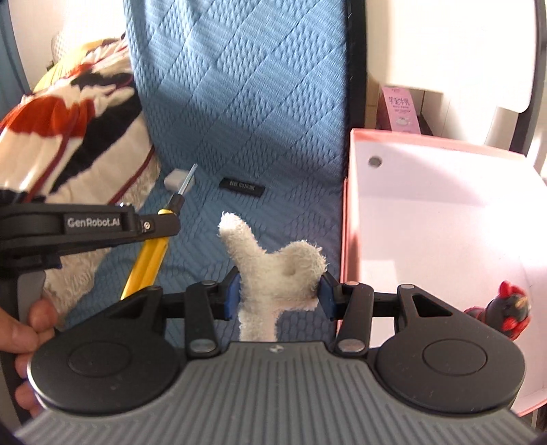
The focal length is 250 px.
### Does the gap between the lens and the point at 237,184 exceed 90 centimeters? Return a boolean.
False

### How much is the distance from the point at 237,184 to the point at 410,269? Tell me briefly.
Around 30.9 centimeters.

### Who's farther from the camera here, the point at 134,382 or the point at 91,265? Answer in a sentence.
It's the point at 91,265.

